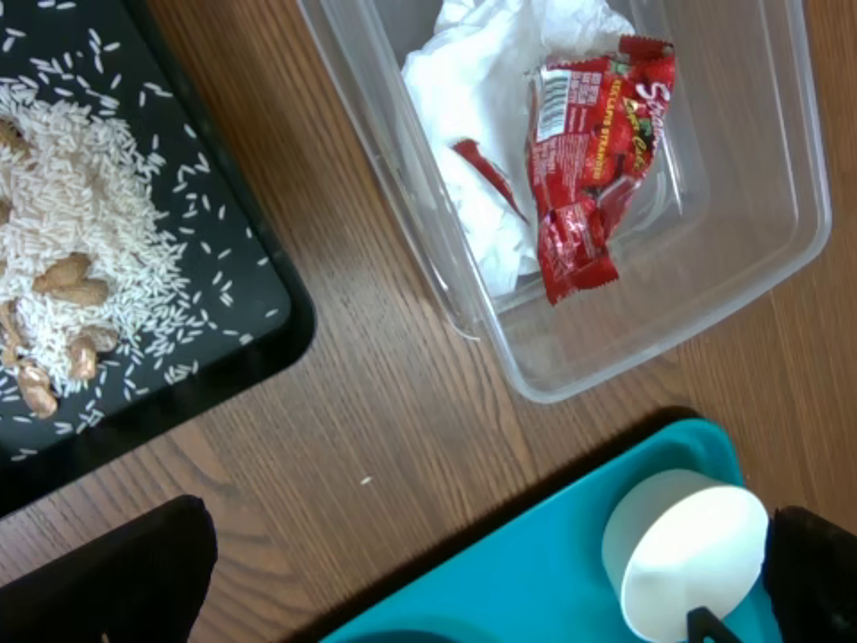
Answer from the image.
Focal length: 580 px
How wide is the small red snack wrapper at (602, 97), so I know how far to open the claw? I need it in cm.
About 6.1 cm.
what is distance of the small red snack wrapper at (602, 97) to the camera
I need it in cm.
About 26.7 cm.
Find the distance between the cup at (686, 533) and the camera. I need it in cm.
About 38.3 cm.
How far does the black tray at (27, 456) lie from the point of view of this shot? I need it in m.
About 0.274 m.
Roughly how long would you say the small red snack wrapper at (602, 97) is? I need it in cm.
About 11.2 cm.
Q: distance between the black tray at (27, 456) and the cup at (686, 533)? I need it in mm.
About 375 mm.
